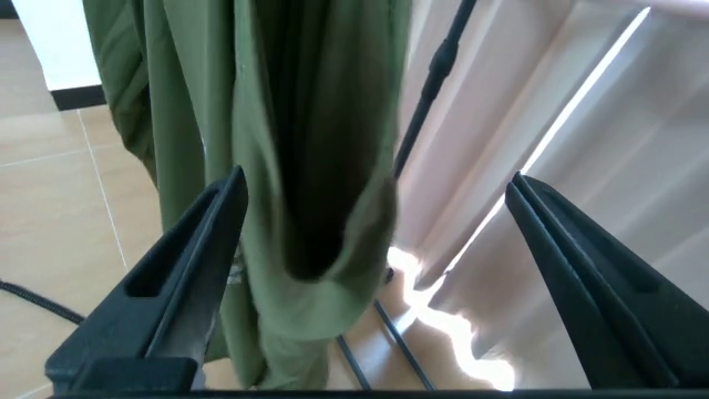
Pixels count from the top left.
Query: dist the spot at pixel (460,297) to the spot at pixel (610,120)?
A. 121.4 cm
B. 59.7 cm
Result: B. 59.7 cm
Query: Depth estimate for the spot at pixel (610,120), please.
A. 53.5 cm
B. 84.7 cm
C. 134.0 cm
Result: A. 53.5 cm
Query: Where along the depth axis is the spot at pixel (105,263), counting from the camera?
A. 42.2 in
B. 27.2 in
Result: A. 42.2 in
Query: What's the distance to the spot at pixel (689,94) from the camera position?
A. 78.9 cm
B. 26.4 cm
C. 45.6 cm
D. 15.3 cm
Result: C. 45.6 cm
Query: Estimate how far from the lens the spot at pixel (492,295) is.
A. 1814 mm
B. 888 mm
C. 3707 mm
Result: B. 888 mm
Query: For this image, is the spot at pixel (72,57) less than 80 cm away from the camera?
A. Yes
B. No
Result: B. No
